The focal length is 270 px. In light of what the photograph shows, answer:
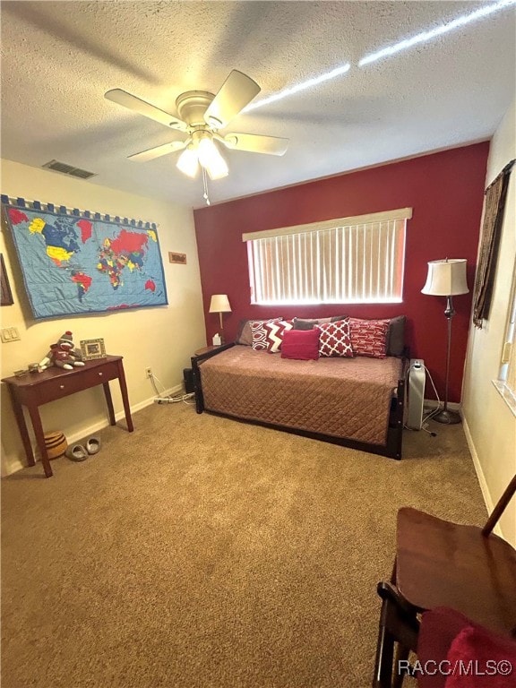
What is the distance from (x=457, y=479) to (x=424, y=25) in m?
2.48

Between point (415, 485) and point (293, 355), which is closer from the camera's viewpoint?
point (415, 485)

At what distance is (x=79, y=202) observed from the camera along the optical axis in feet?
8.52

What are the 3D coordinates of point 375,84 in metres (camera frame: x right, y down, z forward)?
(0.66, -1.44, 1.53)

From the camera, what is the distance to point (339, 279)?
3.21m

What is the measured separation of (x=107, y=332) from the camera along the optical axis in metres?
2.90

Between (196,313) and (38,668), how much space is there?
11.2ft

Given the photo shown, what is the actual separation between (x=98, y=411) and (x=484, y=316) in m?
3.57

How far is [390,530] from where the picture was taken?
154 cm

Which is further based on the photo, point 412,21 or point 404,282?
point 404,282

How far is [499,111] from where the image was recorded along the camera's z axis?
6.09 ft

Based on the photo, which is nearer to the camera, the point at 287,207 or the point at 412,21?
the point at 412,21

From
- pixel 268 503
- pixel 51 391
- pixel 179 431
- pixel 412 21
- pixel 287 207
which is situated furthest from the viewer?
pixel 287 207

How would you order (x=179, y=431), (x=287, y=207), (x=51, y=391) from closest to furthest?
(x=51, y=391), (x=179, y=431), (x=287, y=207)

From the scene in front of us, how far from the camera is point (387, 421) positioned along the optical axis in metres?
2.10

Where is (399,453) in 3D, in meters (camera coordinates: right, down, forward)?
(1.09, 0.84, 2.10)

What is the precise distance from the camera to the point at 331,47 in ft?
4.15

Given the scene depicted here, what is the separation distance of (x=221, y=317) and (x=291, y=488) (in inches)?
101

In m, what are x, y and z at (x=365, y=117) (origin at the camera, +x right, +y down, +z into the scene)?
(0.73, -1.53, 1.86)

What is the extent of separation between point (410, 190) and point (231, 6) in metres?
2.27

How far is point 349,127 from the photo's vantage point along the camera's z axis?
198 centimetres

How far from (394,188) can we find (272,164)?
1.24m

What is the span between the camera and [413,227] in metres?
2.73
